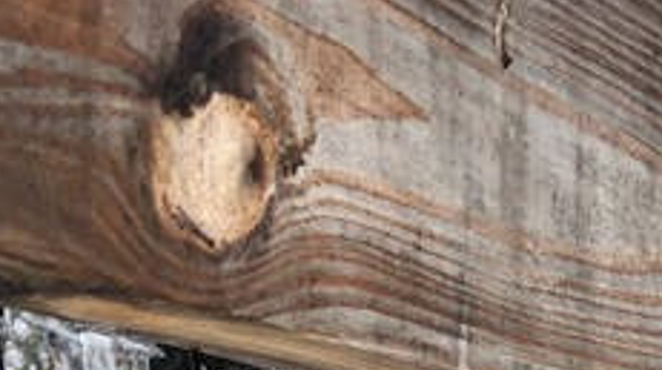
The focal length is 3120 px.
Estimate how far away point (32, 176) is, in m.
0.642
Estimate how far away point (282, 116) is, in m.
0.698
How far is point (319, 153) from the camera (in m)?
0.711
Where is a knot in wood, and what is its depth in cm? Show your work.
Location: (213, 170)
Edge pixels: (213, 250), (216, 93)
Size in the image = √((216 - 213)² + (250 - 93)²) = 157 px
Physical size ≈ 3.5 cm
Depth = focal length × physical size / size in the image = 3120 × 3.5 / 157 = 69.6 cm
